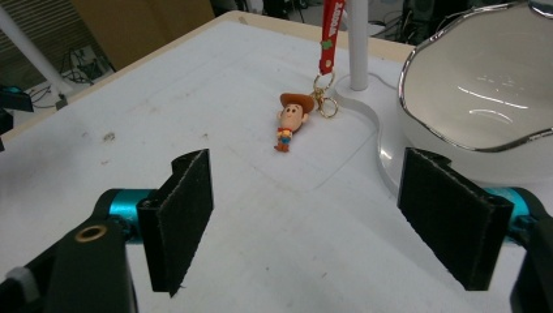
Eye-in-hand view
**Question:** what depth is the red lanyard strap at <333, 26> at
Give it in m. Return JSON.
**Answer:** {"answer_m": 0.279}

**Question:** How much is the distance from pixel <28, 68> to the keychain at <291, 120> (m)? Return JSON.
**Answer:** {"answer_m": 2.579}

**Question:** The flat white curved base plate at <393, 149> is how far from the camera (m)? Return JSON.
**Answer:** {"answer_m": 0.260}

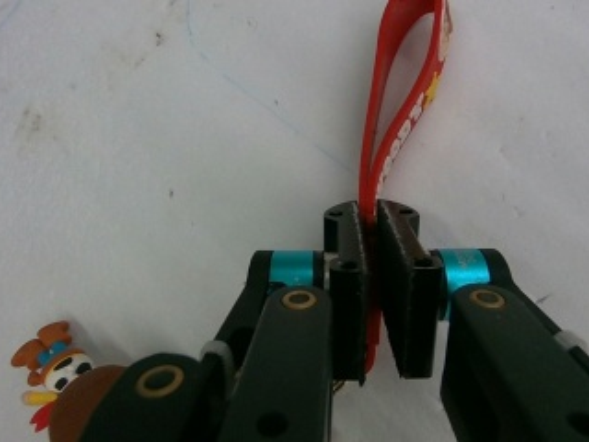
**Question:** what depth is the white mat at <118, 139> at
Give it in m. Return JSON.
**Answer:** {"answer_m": 0.138}

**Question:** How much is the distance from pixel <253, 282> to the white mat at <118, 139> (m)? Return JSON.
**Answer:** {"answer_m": 0.084}

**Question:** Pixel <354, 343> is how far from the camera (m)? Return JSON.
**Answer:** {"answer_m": 0.077}

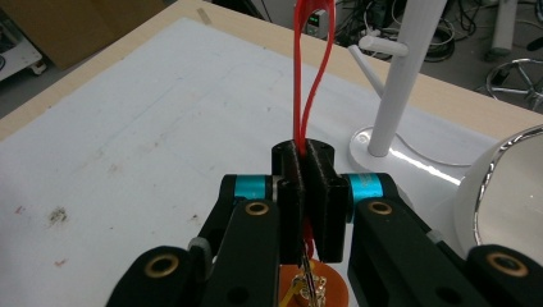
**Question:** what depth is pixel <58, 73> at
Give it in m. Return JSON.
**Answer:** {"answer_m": 1.499}

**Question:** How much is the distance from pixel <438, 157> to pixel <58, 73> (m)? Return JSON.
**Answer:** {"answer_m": 1.854}

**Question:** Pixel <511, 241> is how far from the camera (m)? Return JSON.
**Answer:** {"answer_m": 0.217}

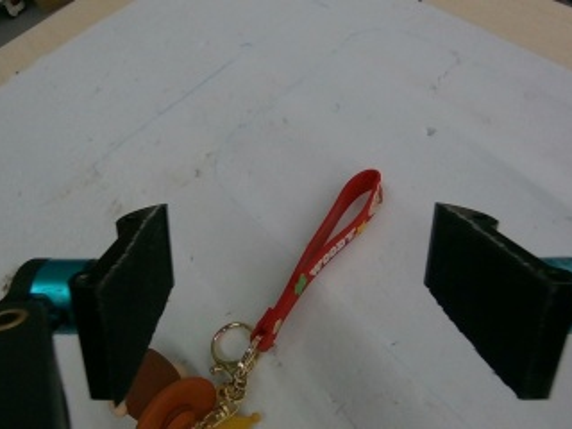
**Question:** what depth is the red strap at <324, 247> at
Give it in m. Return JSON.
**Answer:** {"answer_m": 0.195}

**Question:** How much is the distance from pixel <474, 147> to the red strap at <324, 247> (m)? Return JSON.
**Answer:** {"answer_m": 0.109}

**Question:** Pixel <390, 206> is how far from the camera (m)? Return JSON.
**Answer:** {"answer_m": 0.217}

